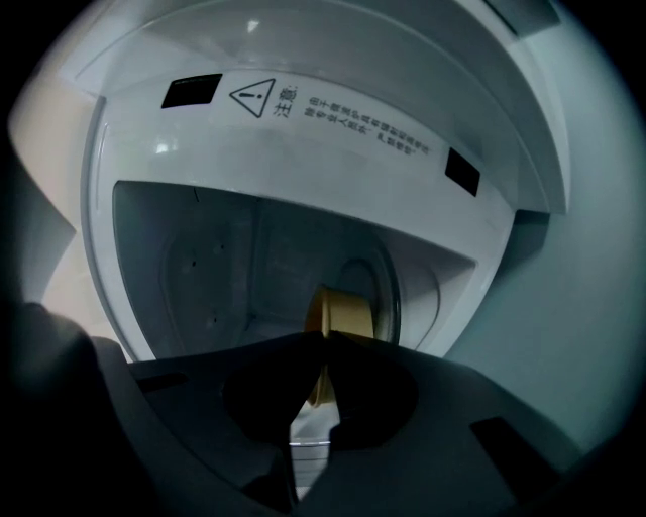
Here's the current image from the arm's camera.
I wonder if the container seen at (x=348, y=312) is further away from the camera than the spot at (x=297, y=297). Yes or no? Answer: no
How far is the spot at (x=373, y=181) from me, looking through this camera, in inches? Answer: 2
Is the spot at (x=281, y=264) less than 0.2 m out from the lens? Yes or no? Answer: no
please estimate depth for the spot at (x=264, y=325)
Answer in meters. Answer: 0.36
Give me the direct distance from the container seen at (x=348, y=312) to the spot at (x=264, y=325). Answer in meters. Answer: 0.31
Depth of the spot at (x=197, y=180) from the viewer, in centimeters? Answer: 4
